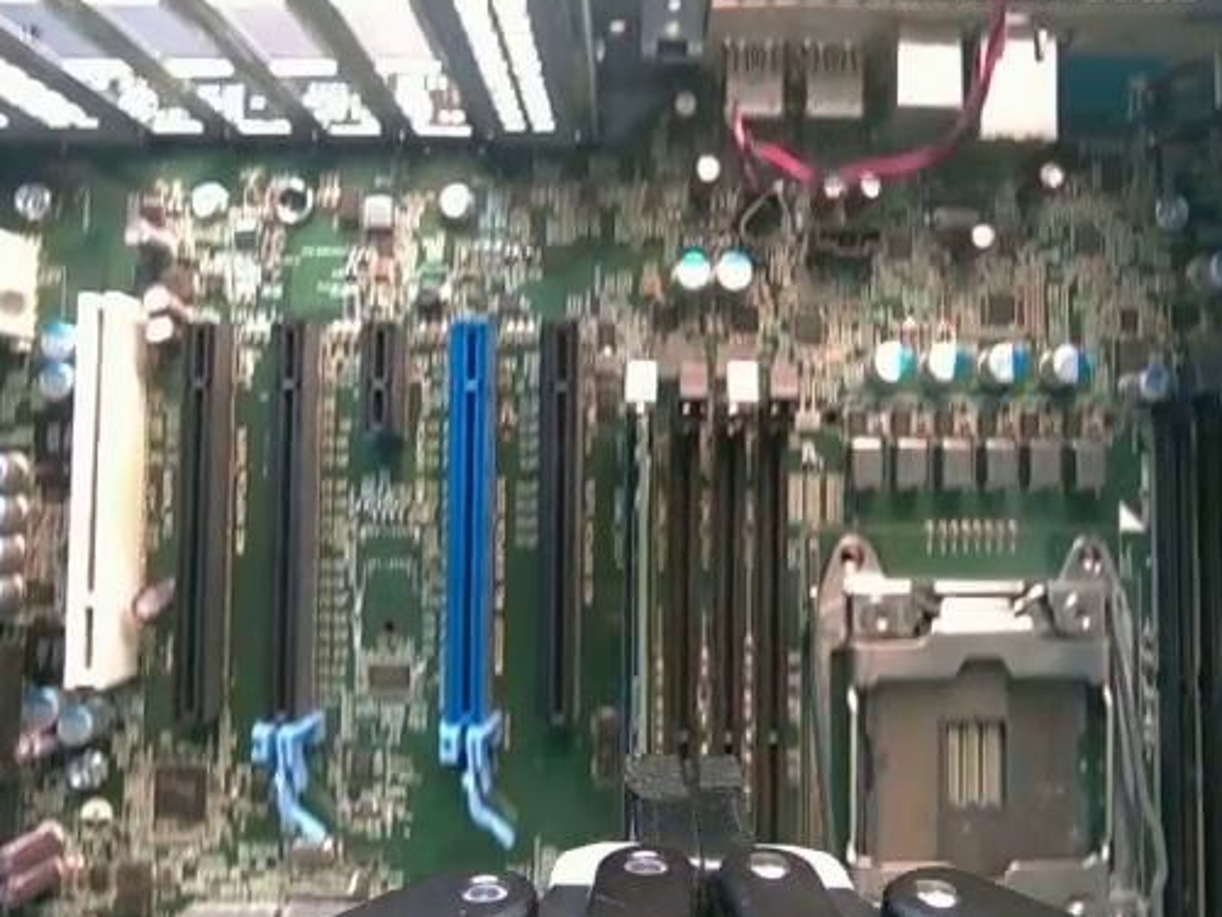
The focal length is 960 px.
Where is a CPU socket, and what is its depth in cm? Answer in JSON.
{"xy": [962, 723], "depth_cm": 22.1}
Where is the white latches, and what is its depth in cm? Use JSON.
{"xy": [640, 386], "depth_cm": 20.7}
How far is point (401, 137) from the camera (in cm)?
22.4
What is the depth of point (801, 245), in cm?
22.9
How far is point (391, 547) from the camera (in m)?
0.22
